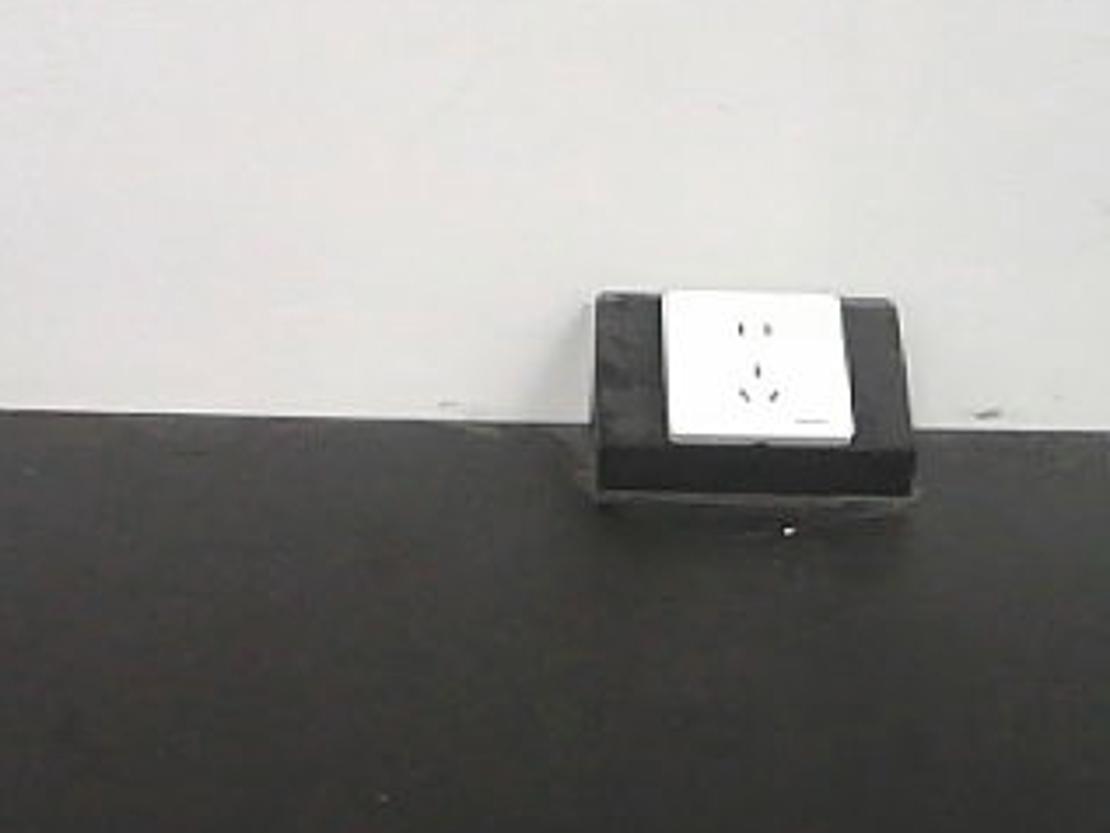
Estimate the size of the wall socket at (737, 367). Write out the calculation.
Real size ≈ 8.4 cm
Opposite edges: (667, 367), (845, 367)
Apparent size = 845 − 667 = 178 px
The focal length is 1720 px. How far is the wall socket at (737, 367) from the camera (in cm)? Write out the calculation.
Distance from the camera = focal length × real size / apparent size = 1720 × 8.4 / 178 = 81.2 cm
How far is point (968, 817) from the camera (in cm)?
56.5
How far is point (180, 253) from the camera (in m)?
0.829
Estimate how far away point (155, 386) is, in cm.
85.9
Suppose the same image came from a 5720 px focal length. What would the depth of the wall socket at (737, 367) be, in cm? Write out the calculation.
Distance from the camera = focal length × real size / apparent size = 5720 × 8.4 / 178 = 269.9 cm
